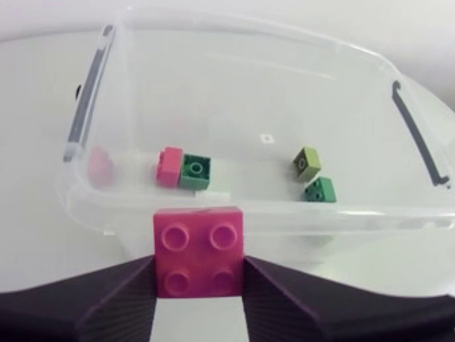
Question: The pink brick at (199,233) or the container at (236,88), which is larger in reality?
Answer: The container

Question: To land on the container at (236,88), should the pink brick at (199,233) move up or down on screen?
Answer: Up

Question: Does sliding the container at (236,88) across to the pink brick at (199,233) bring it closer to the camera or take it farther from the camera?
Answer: Closer

